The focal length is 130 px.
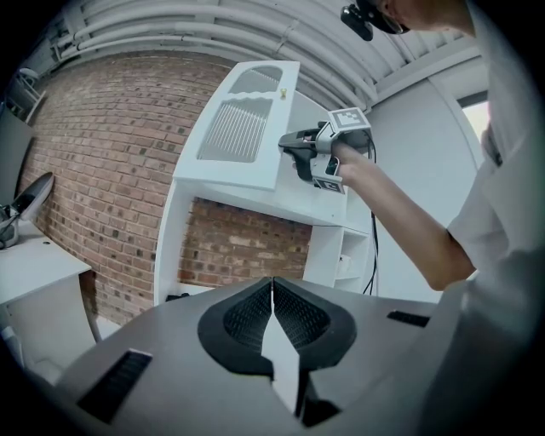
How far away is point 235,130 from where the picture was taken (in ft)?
1.252

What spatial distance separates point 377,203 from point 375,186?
0.100 ft

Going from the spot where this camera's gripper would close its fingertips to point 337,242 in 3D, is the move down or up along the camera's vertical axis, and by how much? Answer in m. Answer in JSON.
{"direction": "down", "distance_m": 0.078}

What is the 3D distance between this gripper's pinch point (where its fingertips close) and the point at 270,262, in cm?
69.9

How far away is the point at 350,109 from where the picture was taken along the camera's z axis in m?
0.184

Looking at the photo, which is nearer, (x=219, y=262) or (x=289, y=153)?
(x=289, y=153)

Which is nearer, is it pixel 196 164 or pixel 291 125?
pixel 196 164

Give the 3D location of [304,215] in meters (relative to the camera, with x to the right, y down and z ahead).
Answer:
(0.139, 0.001, 0.529)

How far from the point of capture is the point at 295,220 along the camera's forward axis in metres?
0.742

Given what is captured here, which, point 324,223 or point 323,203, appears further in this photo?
point 323,203

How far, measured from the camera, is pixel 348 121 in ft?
0.590

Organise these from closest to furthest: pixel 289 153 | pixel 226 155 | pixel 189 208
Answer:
1. pixel 289 153
2. pixel 226 155
3. pixel 189 208

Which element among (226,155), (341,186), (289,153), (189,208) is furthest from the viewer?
(189,208)

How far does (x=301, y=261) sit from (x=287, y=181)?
1.810 ft

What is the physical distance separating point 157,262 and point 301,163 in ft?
1.583

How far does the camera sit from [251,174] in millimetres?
291

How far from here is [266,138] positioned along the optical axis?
1.005 ft

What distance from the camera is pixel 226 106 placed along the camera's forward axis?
14.60 inches

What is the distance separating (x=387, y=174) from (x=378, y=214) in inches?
46.28

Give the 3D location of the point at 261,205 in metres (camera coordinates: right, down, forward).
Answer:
(-0.036, -0.038, 0.484)

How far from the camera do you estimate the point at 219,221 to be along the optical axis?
25.84 inches

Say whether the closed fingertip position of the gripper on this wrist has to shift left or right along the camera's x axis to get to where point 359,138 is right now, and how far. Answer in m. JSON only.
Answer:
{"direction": "right", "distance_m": 0.159}

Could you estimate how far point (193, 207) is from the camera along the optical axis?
605mm

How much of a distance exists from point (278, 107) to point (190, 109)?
69.4cm

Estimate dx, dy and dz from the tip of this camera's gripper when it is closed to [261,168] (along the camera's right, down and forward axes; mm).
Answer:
(-30, -165, 179)

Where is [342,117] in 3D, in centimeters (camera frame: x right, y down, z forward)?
(13.3, -18.4, 18.6)

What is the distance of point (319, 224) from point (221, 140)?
1.977 ft
